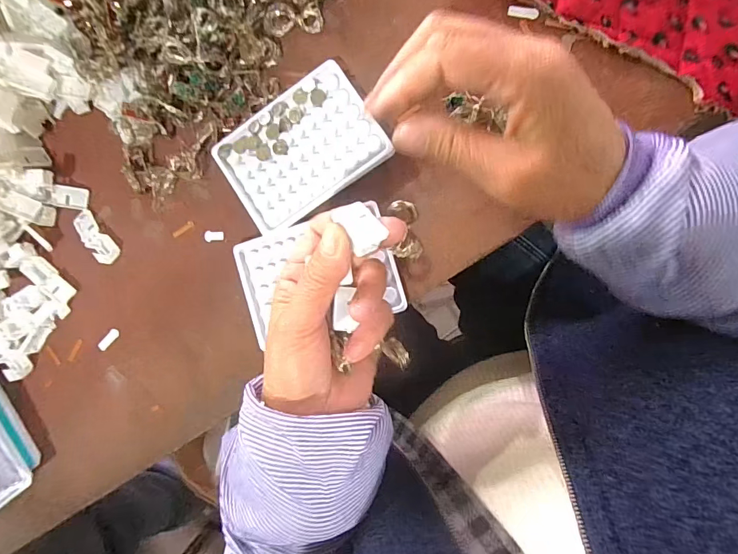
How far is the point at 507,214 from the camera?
332 millimetres

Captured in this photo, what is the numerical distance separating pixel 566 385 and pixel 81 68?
475 mm

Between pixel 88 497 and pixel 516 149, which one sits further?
pixel 88 497

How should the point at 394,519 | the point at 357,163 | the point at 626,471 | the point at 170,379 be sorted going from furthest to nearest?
1. the point at 170,379
2. the point at 357,163
3. the point at 394,519
4. the point at 626,471

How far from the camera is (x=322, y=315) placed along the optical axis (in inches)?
9.10

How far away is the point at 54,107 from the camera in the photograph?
1.325 feet

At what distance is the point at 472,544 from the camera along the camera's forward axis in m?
0.232

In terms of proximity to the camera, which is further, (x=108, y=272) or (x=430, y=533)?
(x=108, y=272)

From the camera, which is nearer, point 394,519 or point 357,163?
point 394,519

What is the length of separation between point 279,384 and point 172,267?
20.9 centimetres

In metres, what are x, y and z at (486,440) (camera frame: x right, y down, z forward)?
(0.089, 0.124, 0.317)

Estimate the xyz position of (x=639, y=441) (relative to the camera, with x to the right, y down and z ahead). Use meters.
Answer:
(0.144, 0.088, 0.224)

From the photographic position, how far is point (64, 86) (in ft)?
1.259

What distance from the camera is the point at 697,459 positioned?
0.199 meters

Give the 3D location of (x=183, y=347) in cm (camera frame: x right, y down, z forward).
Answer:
(-16.9, 6.4, 38.0)

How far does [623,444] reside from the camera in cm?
22.8

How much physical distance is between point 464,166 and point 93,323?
37.3 centimetres

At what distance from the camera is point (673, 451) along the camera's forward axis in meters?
0.209

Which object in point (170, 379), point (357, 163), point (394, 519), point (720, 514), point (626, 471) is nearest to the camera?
point (720, 514)

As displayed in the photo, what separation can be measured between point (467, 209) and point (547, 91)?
0.543 feet

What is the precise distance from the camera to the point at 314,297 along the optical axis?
226 millimetres

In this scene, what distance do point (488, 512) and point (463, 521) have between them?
0.053 ft

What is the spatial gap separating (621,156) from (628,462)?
157mm
